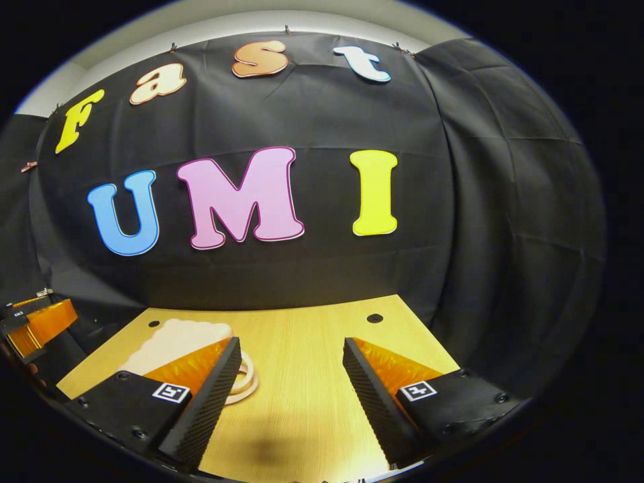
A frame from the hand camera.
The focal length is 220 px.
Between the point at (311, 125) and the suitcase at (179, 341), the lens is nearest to the suitcase at (179, 341).
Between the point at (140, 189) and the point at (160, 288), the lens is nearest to the point at (140, 189).
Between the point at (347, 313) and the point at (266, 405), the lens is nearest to the point at (266, 405).
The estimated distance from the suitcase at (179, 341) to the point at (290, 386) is 30 cm.
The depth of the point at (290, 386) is 40 cm.
